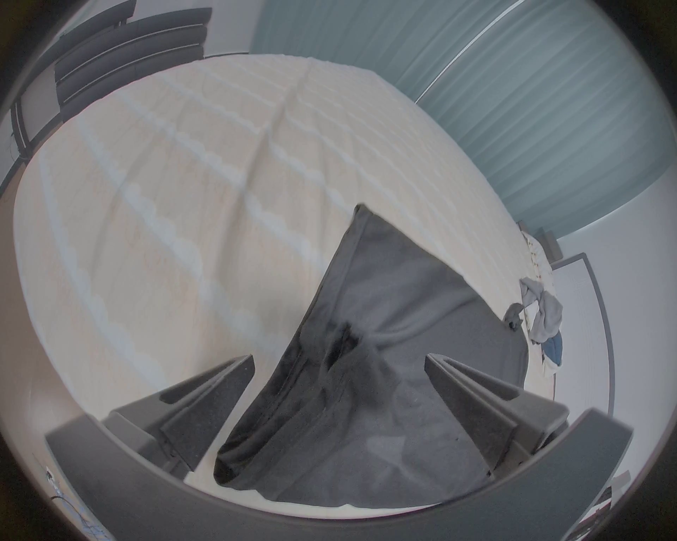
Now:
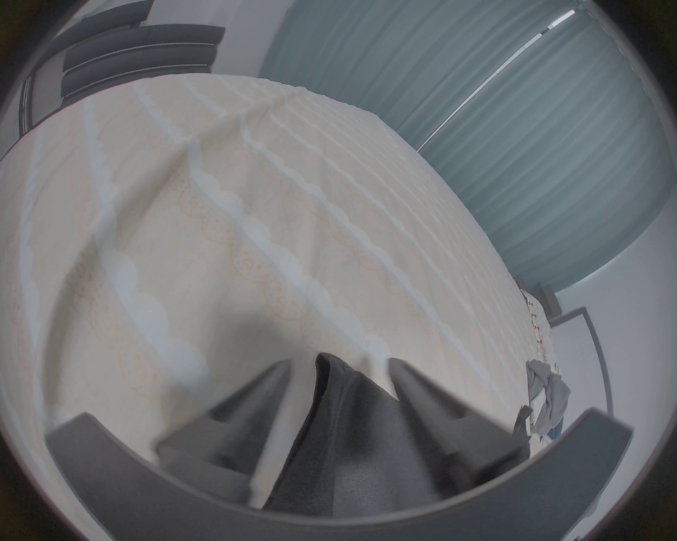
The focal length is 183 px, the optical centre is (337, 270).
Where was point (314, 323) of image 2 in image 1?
[360, 175]
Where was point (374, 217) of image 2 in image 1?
[381, 142]
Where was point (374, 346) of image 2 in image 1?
[388, 192]
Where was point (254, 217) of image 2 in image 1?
[325, 136]
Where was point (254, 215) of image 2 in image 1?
[324, 135]
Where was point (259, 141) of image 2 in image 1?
[309, 101]
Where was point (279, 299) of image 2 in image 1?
[345, 165]
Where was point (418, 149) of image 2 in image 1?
[417, 100]
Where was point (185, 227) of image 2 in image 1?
[298, 136]
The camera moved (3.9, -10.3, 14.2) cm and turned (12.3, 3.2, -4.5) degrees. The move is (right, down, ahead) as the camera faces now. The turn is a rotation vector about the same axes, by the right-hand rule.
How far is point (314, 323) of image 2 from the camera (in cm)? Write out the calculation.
Same point in image 1: (360, 175)
Lens distortion: too large to triangulate
Estimated depth: about 10.4 cm
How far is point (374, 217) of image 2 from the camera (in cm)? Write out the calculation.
Same point in image 1: (381, 142)
Lens distortion: too large to triangulate
Estimated depth: about 20.0 cm
